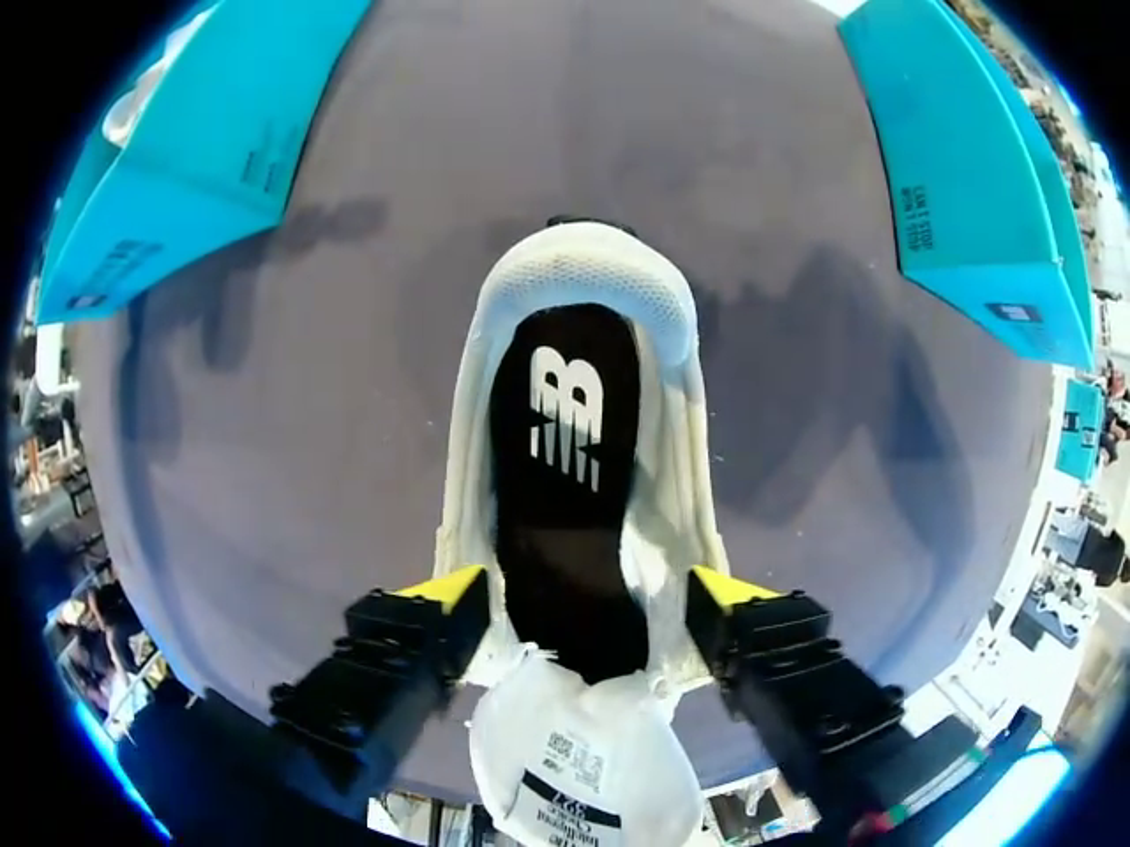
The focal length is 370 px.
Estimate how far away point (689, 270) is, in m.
0.17
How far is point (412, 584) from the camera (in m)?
0.20
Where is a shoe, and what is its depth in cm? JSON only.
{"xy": [578, 459], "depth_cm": 14.9}
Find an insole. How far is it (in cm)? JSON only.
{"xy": [567, 383], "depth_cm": 14.0}
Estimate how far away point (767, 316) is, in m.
0.18
